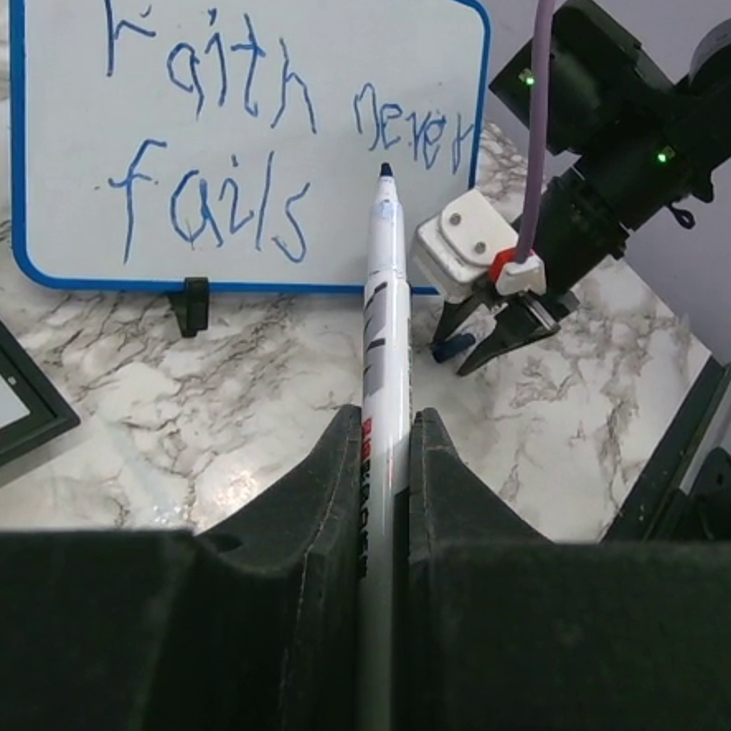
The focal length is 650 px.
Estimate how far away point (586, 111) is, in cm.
35.4
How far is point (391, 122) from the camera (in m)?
0.434
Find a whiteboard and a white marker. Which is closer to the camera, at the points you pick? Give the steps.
Whiteboard: at (215, 91), depth ≈ 36.1 cm
White marker: at (385, 408), depth ≈ 12.6 cm
Comparison: 12.6 < 36.1
Closer: white marker
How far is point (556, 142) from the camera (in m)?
0.370
